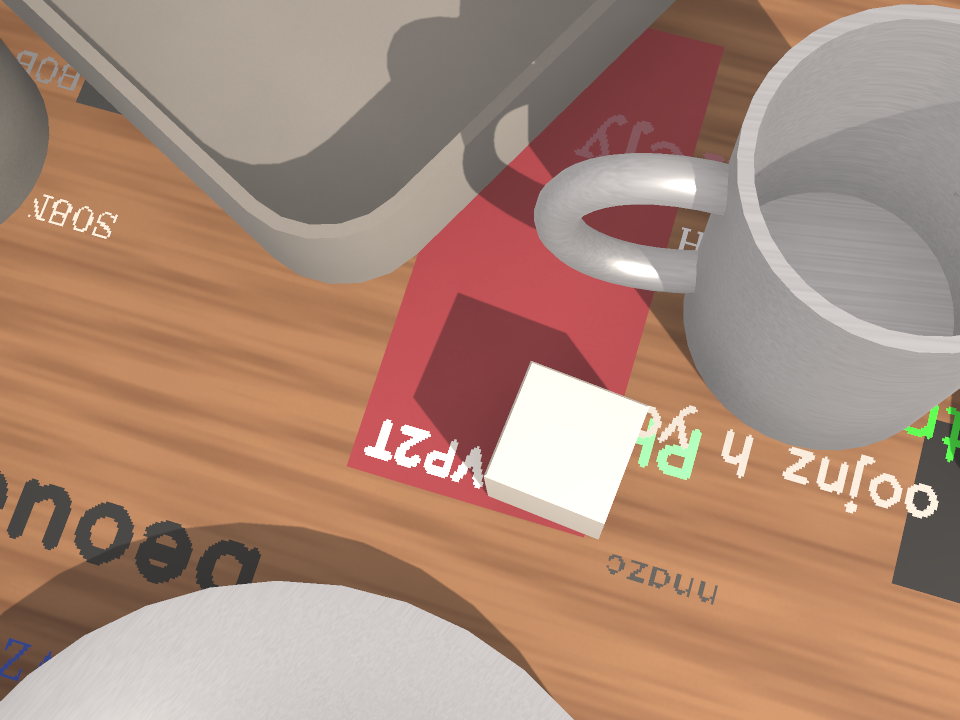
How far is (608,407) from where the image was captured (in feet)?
0.917

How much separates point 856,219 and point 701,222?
0.122ft

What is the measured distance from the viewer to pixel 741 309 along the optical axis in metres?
0.252

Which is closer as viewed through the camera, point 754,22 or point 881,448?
point 881,448

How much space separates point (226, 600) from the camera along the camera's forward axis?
282 millimetres

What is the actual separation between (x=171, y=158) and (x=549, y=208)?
115mm

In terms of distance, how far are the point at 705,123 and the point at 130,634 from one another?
18.5cm

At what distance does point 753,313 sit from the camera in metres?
0.247

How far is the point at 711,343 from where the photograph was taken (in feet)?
0.937

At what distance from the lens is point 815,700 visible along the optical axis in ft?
0.946

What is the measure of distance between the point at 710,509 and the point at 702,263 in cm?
6.1

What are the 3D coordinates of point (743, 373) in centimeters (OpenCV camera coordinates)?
(5.7, 0.3, 27.7)

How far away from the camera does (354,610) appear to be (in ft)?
0.921

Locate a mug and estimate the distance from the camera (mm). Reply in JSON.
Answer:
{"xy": [831, 218], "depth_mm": 313}

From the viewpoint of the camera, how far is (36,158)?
0.326 meters

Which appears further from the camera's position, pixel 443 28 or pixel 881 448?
pixel 443 28

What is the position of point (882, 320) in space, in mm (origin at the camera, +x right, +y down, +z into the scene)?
(96, -9, 306)
